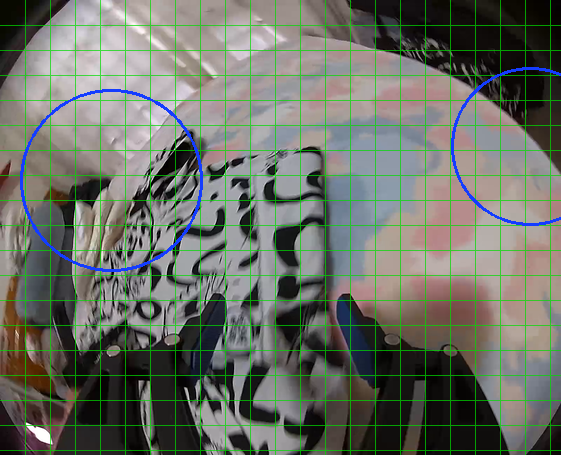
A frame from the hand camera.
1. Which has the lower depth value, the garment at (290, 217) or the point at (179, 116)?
the garment at (290, 217)
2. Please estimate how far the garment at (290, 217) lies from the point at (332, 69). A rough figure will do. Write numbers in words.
thirty-seven centimetres
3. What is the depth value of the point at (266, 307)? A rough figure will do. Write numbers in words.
eighteen centimetres
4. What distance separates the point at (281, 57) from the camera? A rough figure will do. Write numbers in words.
fifty-two centimetres
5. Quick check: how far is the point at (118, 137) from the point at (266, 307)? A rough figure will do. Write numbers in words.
one hundred fifty-seven centimetres
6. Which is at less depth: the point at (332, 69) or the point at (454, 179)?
the point at (454, 179)
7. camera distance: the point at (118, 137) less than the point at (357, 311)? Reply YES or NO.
NO
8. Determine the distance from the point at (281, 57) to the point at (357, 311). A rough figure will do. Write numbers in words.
seventy-eight centimetres
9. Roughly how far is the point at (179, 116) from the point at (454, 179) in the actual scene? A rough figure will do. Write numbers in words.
one hundred four centimetres
